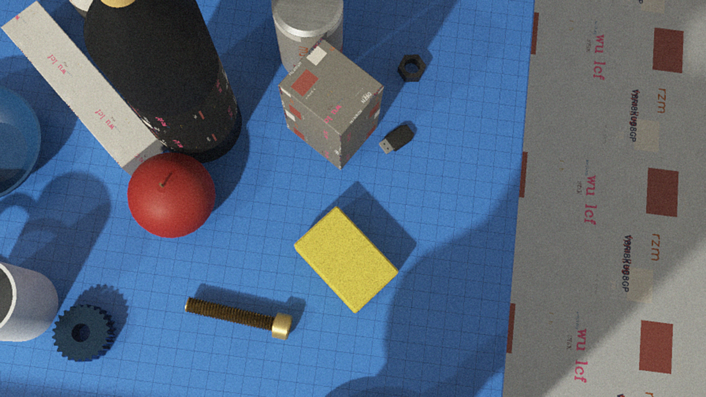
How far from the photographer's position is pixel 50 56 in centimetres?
74.9

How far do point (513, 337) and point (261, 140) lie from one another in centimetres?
101.4

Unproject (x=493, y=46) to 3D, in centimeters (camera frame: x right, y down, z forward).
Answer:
(15.2, -16.4, 80.3)

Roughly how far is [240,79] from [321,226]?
7.46 inches

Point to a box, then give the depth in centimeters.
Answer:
(331,102), 65.3 centimeters

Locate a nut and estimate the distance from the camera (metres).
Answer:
[415, 61], 0.789 metres

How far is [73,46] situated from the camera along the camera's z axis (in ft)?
2.47

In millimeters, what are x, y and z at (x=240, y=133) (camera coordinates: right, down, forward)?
(-118, -68, 777)

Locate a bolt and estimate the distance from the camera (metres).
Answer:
(242, 317), 0.721 metres

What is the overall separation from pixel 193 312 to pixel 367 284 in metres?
0.17

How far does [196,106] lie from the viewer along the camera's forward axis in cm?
62.1

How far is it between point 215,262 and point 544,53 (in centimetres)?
123.1

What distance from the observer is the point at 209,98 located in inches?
24.84

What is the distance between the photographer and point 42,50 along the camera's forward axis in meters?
0.75

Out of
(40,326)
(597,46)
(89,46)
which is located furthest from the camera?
(597,46)

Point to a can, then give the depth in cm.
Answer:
(306, 27), 67.2 cm

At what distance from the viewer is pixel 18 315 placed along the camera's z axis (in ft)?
2.14

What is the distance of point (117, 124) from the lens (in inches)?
28.97

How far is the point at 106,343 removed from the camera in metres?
0.71

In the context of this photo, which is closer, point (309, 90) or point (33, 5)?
point (309, 90)

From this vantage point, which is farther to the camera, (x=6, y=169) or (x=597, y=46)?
(x=597, y=46)
